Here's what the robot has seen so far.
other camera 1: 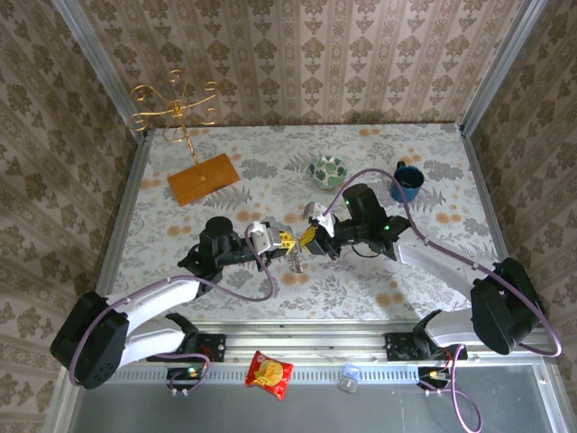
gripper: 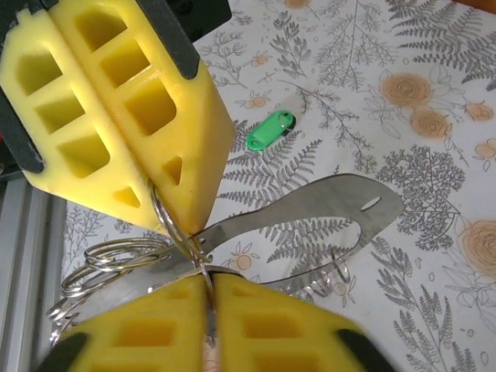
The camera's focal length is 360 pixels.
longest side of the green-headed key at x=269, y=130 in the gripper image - 2.0 in
